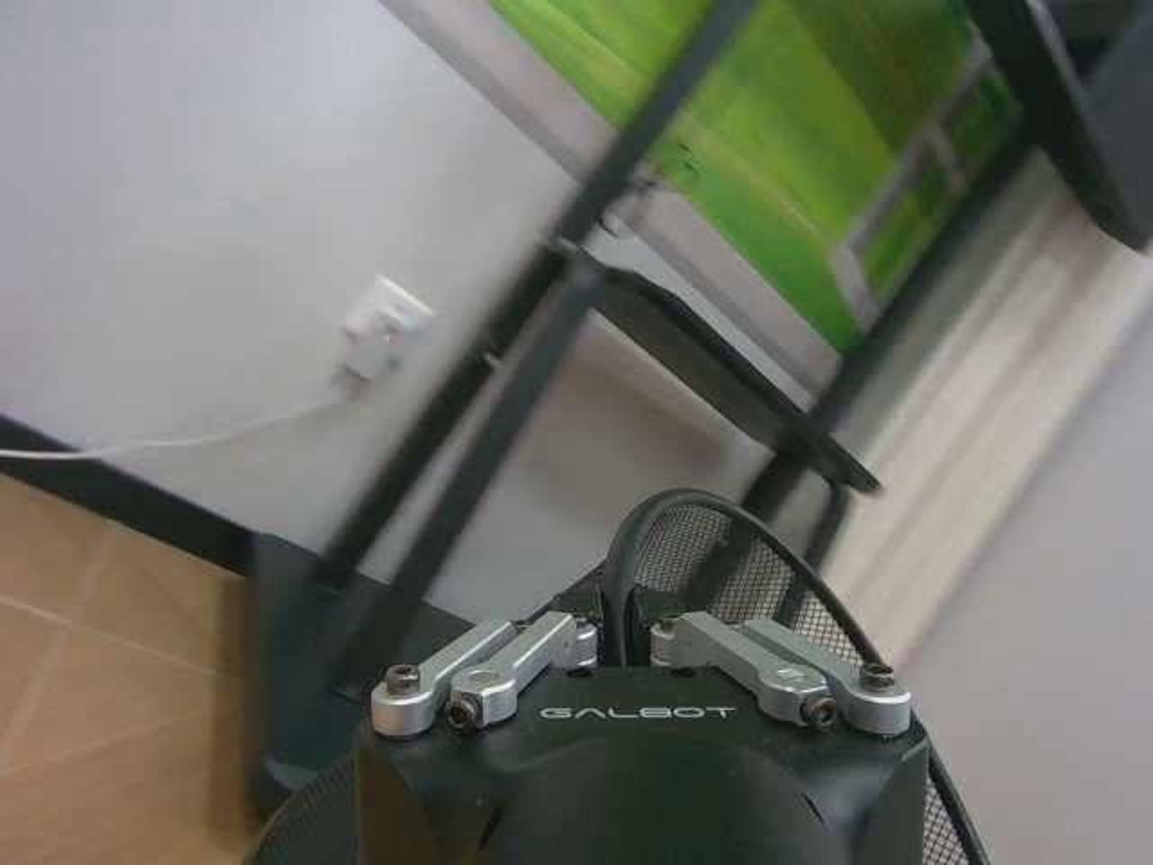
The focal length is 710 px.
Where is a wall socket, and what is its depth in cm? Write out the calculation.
Location: (386, 323)
Opposite edges: (353, 372), (406, 293)
Size in the image = √((406 - 353)² + (372 - 293)²) = 95 px
Real size ≈ 12.2 cm
Depth = focal length × real size / size in the image = 710 × 12.2 / 95 = 91.2 cm
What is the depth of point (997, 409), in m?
1.195
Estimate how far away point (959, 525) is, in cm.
124.1
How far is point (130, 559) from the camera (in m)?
0.811
